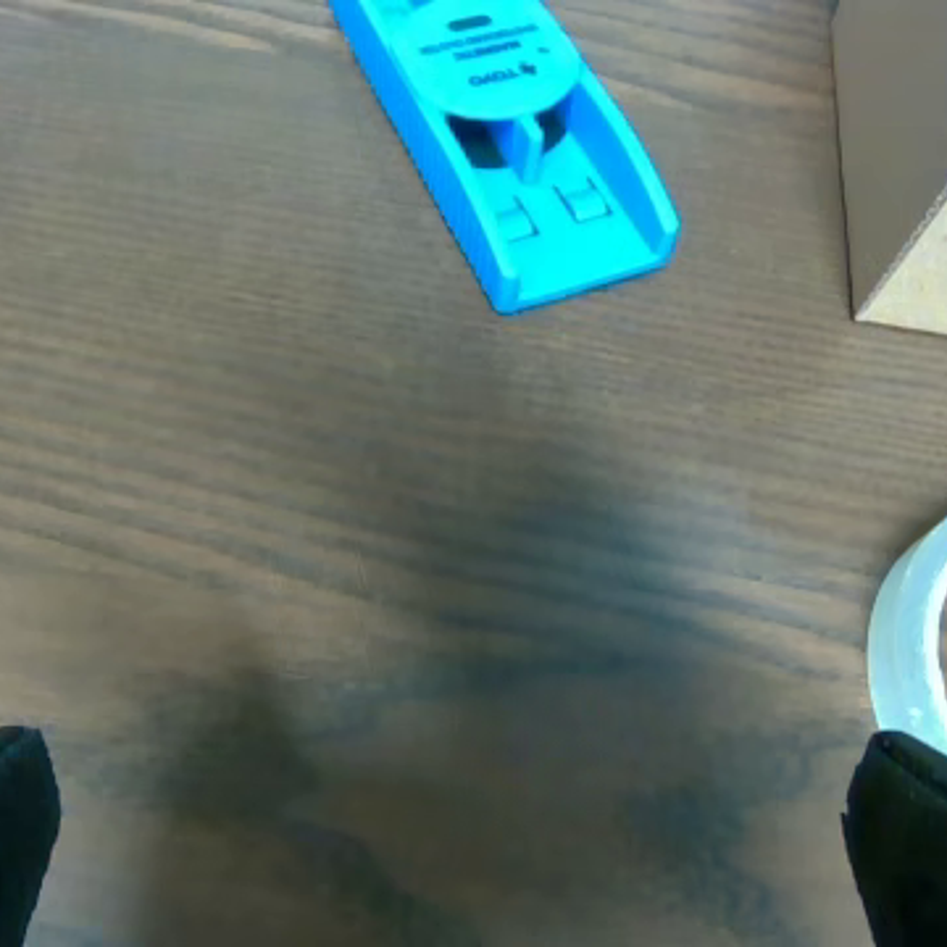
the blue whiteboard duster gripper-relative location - 0.9 inches right, 1.9 inches up, 7.0 inches forward
